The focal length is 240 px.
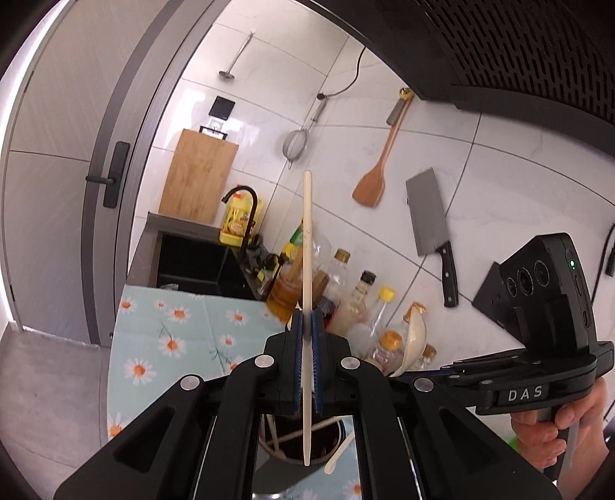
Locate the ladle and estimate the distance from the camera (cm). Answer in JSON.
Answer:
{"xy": [413, 339], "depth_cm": 13.4}

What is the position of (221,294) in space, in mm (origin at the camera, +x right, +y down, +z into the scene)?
(-375, 159, 965)

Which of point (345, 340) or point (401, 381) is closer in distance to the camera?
point (401, 381)

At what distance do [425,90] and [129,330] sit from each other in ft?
2.791

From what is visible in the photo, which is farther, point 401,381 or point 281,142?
point 281,142

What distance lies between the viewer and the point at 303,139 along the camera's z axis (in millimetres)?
864

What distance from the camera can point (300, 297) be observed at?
0.625 m

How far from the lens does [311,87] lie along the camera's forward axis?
898 millimetres

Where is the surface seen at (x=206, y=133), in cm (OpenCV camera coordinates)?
(-41.2, -50.1, 80.3)

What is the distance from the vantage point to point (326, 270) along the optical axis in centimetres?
55.1

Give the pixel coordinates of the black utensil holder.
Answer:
[292, 450]

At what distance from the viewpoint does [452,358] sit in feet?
1.183

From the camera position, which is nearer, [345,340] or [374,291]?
[345,340]

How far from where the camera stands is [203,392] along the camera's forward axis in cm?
6.4

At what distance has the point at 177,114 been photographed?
707mm

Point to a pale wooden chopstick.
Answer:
[307,231]

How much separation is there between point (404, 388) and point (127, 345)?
470 mm

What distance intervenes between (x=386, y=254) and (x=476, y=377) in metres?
0.452

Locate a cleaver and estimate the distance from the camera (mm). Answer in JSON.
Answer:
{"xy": [430, 215], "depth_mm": 440}

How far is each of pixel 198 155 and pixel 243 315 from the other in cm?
66.0

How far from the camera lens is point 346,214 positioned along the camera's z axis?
665mm
